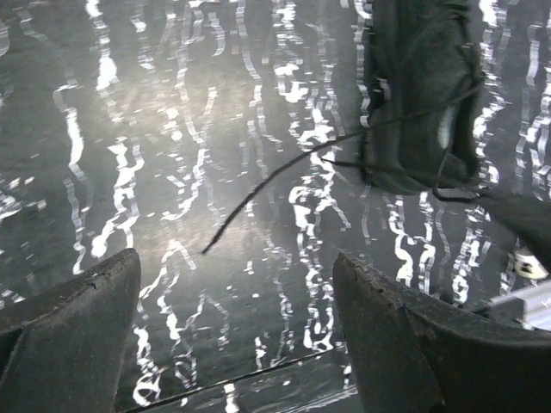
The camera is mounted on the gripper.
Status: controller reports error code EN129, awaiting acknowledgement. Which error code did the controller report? The controller reported error code EN129.
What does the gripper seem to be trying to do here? It seems to be handling a black object with thin cords.
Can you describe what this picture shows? Two dark gripper fingers reach over a shiny, dark surface with wavy light reflections, where a black object lies with thin dark cords stretching out from it.
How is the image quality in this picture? Somewhat blurry, with strong glare
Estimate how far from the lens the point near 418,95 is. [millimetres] 389 millimeters
